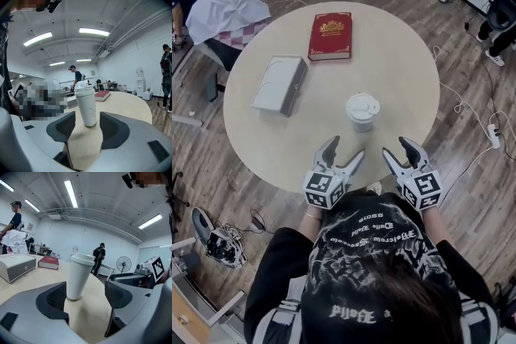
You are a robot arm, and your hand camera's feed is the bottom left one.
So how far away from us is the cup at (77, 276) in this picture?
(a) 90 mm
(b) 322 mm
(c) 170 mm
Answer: (c) 170 mm
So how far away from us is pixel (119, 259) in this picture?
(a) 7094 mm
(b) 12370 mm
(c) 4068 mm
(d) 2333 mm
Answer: (d) 2333 mm
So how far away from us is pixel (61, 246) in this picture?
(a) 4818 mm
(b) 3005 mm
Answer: (b) 3005 mm
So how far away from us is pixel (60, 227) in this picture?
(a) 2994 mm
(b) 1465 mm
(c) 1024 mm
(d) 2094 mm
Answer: (a) 2994 mm
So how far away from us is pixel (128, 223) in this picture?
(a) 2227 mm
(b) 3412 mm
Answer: (a) 2227 mm
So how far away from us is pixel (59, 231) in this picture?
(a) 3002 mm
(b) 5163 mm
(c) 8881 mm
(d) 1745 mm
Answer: (a) 3002 mm
